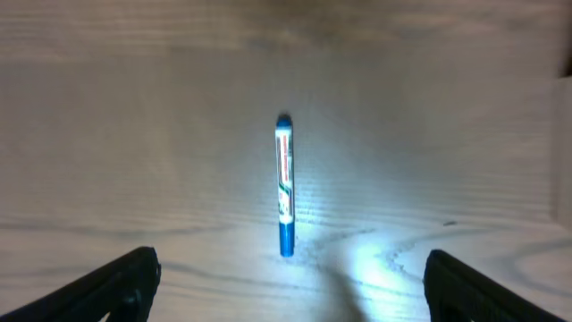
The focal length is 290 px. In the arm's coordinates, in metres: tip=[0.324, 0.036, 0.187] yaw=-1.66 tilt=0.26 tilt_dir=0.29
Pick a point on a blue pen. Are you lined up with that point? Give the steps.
Blue pen: at (284, 159)
Going straight down, the gripper lands at: (308, 153)
Error right in the picture ≈ -0.022 m
Error up in the picture ≈ -0.005 m
Picture right, in the arm's axes = (cos(yaw), sin(yaw)) = (cos(-1.66), sin(-1.66)) = (-0.089, -0.996)
Picture up, in the arm's axes = (-sin(yaw), cos(yaw)) = (0.996, -0.089)
Move = error right · picture right + error up · picture up = -0.022 · (-0.089, -0.996) + (-0.005) · (0.996, -0.089) = (-0.003, 0.022) m
Target = tip + move = (0.324, 0.036) + (-0.003, 0.022) = (0.321, 0.058) m
Length of the move = √((-0.003)² + 0.022²) = 0.022 m
Lined up (within 0.02 m)? 0.022 ≥ 0.02, so no
